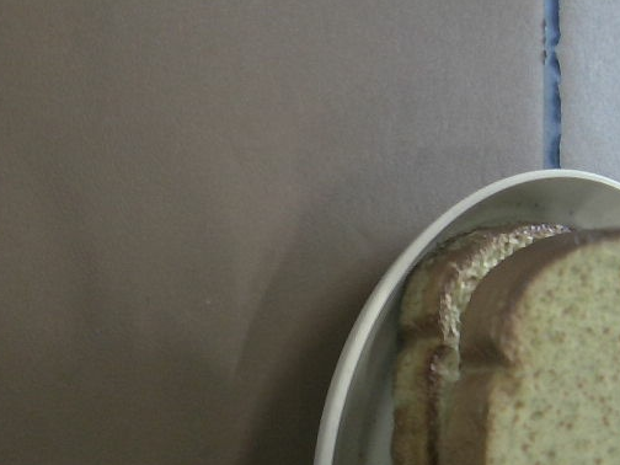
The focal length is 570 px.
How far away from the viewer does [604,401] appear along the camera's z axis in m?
0.15

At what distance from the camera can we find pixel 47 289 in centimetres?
14.4

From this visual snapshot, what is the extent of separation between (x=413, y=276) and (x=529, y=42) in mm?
117

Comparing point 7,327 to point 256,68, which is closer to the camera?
point 7,327

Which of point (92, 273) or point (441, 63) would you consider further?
point (441, 63)

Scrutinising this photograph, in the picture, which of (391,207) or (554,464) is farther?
(391,207)

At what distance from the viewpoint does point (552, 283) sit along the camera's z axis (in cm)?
14.4

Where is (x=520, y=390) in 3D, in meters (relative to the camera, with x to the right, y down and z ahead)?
(0.051, 0.038, 0.140)

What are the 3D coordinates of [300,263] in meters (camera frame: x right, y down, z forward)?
(-0.003, 0.010, 0.177)

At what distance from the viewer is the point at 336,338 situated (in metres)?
0.18

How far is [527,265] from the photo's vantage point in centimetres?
15.0

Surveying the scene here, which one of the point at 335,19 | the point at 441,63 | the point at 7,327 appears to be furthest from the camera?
the point at 441,63

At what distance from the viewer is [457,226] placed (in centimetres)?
19.2

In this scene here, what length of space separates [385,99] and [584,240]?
0.08m

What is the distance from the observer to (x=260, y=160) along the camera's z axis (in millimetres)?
172

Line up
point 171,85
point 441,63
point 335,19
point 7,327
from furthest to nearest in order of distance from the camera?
point 441,63 > point 335,19 > point 171,85 > point 7,327

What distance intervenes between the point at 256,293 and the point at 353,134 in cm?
6.1

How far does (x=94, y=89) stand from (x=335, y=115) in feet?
0.24

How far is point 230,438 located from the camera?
164 mm

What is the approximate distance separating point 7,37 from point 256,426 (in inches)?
4.90

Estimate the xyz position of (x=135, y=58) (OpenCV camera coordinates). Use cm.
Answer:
(-4.8, -4.8, 15.6)

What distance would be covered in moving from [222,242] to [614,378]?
0.11 m

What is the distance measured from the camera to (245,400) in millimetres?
167
